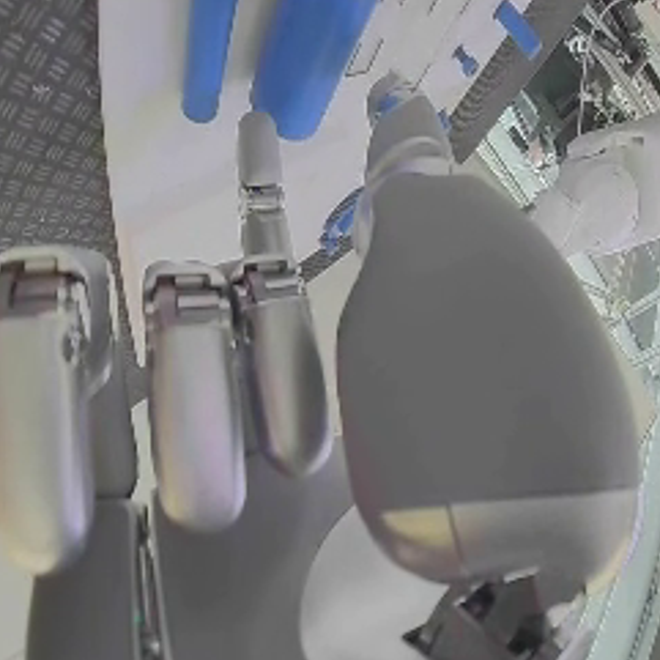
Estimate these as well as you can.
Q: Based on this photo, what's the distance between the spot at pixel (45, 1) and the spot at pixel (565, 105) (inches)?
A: About 77.6 in, straight-line.
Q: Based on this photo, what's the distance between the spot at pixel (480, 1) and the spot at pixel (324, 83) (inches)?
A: About 7.0 in, straight-line.
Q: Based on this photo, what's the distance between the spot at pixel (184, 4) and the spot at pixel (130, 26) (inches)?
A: About 0.7 in, straight-line.
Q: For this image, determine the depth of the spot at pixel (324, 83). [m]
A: The spot at pixel (324, 83) sits about 0.120 m away.
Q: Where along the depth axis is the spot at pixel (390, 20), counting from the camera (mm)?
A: The camera is 146 mm from the spot at pixel (390, 20).
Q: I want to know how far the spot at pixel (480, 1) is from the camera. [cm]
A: Its depth is about 20.2 cm.
